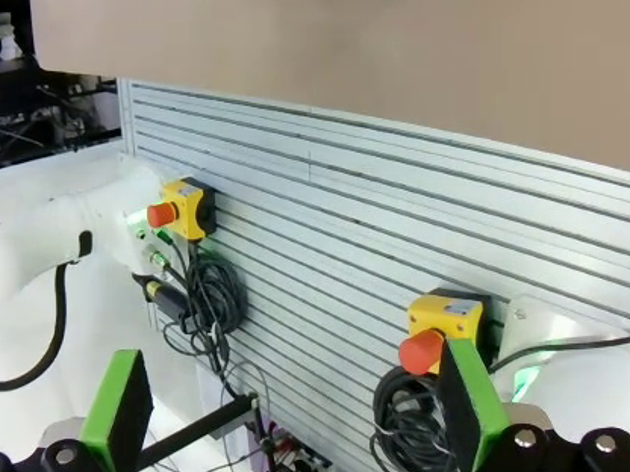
[INFO] the spot at (184, 161) z distance from camera: 0.906 metres.
[INFO] range the spot at (336, 273) to the spot at (588, 375): 0.355 metres.
[INFO] the spot at (162, 71) depth: 0.618 metres.
[INFO] camera proximity the spot at (530, 345) vs the spot at (336, 273): The spot at (530, 345).
[INFO] closest between the spot at (588, 375) and the spot at (38, 135): The spot at (588, 375).
[INFO] the spot at (474, 174) distance from viewpoint: 0.529 metres.
[INFO] the spot at (38, 135)–the spot at (530, 345) distance: 3.515 metres.
